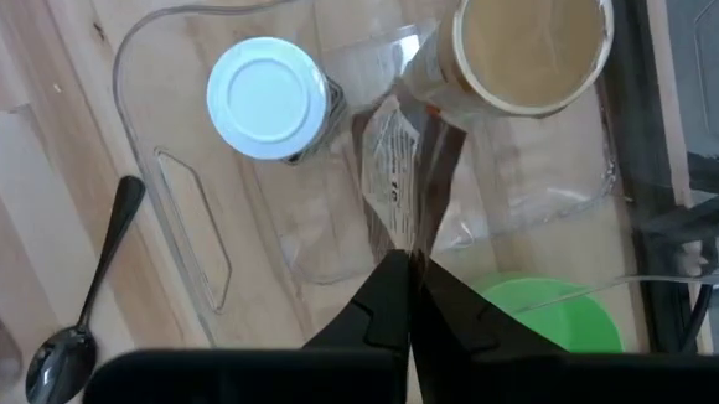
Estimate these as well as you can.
Please estimate how far the surface at [472, 52] lies from the surface at [546, 257].
187 mm
From where this photo was taken, how far away is the surface at [679, 343]?
271 mm
Is it the case that the white cap seen at [264, 97] is closer to the camera than the surface at [210, 37]? Reply YES or NO.
YES
Is it the case that the tan lid seen at [529, 40] lies farther from the camera than the surface at [663, 250]? Reply YES or NO.
NO
Estimate, in the real 3D scene, the distance from the tan lid seen at [529, 40] to the white cap seen at [264, 97].
99 mm
